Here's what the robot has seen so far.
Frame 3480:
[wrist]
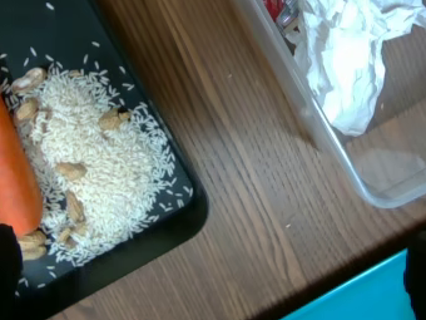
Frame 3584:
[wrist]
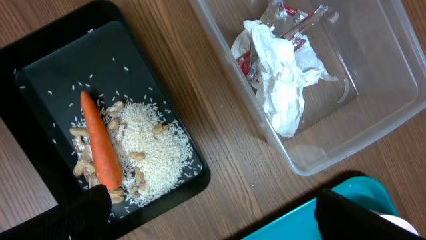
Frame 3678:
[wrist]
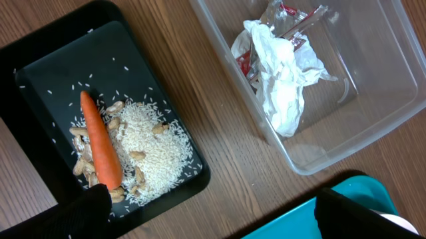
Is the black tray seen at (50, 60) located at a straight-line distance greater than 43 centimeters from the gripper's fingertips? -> no
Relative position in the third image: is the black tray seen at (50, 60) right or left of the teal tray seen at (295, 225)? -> left
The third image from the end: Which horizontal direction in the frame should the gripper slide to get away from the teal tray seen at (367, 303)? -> left
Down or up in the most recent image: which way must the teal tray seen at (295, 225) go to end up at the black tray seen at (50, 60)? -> up
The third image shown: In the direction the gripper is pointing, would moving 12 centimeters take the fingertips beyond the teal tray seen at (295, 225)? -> no
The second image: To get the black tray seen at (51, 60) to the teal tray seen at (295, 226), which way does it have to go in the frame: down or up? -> down
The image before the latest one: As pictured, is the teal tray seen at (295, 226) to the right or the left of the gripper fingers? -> right
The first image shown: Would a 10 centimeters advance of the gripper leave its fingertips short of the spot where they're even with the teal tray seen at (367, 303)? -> yes
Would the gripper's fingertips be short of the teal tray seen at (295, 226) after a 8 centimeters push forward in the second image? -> yes
